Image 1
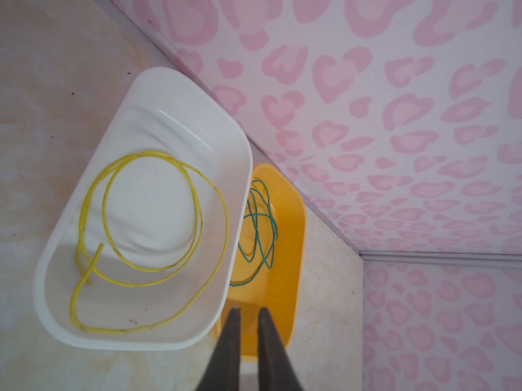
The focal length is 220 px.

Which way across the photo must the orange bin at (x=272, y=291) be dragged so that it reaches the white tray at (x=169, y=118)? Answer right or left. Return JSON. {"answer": "left"}
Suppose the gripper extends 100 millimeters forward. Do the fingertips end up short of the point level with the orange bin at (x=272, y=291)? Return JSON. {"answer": true}
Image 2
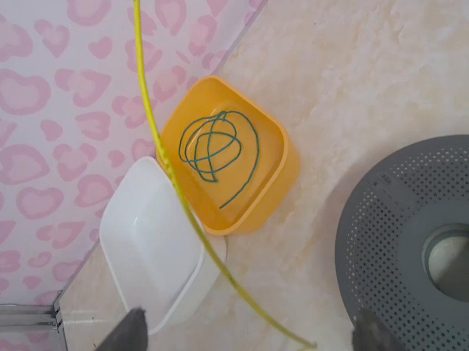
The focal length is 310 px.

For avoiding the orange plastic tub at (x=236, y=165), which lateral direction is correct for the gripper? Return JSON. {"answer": "right"}
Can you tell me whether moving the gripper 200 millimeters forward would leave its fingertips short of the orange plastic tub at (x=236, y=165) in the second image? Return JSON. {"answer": true}
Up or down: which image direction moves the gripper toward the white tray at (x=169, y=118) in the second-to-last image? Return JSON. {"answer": "up"}
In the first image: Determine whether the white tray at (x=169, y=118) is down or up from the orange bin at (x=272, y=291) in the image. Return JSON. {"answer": "up"}
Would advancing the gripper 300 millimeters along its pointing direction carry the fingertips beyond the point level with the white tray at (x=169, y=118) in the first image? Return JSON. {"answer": true}
